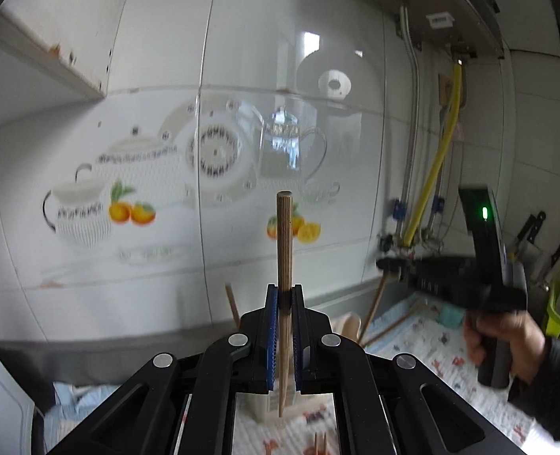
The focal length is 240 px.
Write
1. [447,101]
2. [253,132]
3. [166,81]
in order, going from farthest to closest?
[447,101], [253,132], [166,81]

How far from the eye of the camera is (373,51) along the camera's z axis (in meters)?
0.347

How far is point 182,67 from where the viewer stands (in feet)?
0.790

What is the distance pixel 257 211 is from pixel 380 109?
0.302 m

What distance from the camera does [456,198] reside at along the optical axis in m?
0.565

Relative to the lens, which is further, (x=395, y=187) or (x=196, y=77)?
(x=395, y=187)

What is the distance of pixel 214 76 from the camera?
0.264 meters

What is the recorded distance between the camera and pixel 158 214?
0.957 ft

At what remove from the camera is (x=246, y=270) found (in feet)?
1.243

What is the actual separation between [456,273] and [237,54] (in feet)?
1.192

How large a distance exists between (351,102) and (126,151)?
0.352 meters

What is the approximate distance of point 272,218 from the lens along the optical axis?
37.0 centimetres

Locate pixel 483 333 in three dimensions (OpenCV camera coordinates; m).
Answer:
(0.198, 0.103, 0.158)

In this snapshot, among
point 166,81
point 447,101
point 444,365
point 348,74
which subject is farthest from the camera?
point 447,101

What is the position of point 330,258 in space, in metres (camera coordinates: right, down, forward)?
(0.096, 0.059, 0.453)

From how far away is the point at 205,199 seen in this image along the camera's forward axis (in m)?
0.315

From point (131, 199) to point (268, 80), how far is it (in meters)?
0.243

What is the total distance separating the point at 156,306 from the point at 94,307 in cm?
10.6

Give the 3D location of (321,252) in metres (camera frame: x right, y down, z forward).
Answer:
(0.075, 0.045, 0.436)

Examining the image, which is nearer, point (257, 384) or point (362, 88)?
point (257, 384)

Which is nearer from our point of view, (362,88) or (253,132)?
(253,132)

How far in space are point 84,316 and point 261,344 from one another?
0.372 metres

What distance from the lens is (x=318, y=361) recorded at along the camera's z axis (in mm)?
74
